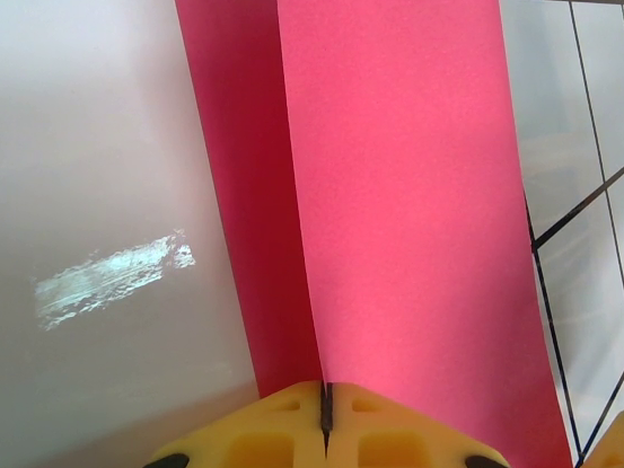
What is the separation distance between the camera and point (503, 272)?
13.1 cm

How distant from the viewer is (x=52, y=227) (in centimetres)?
6.9

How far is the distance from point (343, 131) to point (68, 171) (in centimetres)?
5.5

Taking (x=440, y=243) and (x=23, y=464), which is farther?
(x=440, y=243)

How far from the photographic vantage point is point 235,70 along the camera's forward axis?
0.305 ft

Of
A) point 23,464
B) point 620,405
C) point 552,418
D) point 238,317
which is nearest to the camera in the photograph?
point 23,464

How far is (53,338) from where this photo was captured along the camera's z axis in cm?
6.8

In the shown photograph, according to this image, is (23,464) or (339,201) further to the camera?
(339,201)

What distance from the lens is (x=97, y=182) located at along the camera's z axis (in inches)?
2.92

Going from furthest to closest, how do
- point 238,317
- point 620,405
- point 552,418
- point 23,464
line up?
point 620,405 → point 552,418 → point 238,317 → point 23,464

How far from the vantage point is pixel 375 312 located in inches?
4.05

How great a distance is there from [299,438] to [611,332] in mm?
227

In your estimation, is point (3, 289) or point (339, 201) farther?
point (339, 201)

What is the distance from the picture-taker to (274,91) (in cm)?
9.9

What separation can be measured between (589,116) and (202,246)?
0.762 ft

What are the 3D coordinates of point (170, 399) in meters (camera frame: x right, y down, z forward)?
(-0.025, 0.030, 0.079)

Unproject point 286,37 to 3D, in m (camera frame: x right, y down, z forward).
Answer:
(-0.005, -0.042, 0.095)

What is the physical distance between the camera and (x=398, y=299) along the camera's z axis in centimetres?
10.7

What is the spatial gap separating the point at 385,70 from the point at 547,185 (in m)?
0.121

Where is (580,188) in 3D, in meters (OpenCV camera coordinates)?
(0.132, -0.022, 0.216)

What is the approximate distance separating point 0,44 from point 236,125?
40 millimetres

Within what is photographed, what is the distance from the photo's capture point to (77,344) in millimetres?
70

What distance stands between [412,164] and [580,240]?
146 millimetres
